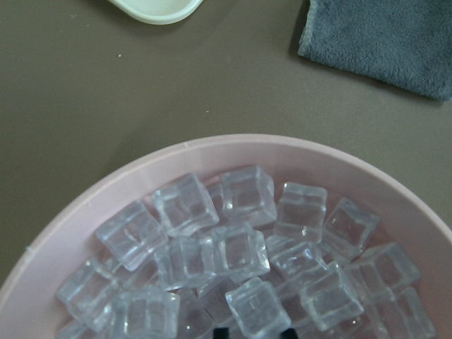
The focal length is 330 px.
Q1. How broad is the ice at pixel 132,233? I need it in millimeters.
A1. About 25 mm.

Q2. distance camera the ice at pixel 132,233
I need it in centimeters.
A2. About 15.4 cm.

